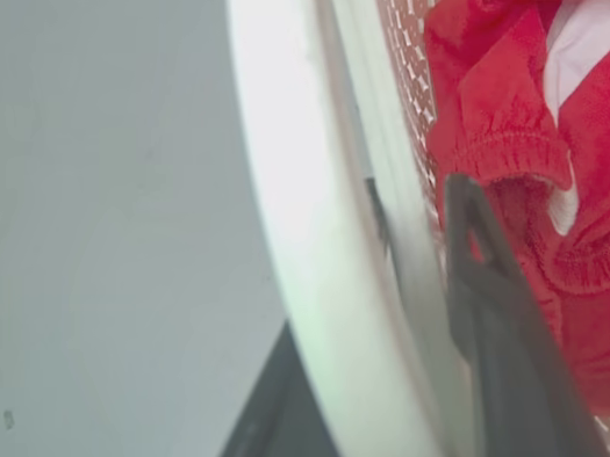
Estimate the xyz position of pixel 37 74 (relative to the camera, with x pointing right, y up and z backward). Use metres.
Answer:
(-0.241, 0.143, -0.566)

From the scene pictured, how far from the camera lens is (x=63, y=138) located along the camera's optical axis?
1.808 feet

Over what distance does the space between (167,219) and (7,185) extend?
158mm

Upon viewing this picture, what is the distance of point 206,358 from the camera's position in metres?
0.486

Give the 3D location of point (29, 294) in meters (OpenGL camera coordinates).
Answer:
(-0.225, -0.052, -0.542)

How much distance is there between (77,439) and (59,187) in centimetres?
20.7

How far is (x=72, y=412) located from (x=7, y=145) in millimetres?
240

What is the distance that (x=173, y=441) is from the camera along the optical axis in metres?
0.489

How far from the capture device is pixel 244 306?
48.0 centimetres

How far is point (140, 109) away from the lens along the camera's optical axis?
0.534 meters

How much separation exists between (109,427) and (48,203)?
0.195 meters

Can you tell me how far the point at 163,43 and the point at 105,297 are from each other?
225 mm

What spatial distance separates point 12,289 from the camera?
0.547 m

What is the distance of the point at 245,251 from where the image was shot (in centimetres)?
48.5

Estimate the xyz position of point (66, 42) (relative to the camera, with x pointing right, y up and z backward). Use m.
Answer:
(-0.217, 0.173, -0.562)

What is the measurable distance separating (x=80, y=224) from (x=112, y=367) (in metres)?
0.122

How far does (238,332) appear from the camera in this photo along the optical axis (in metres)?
0.480

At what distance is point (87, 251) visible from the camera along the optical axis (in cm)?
53.0
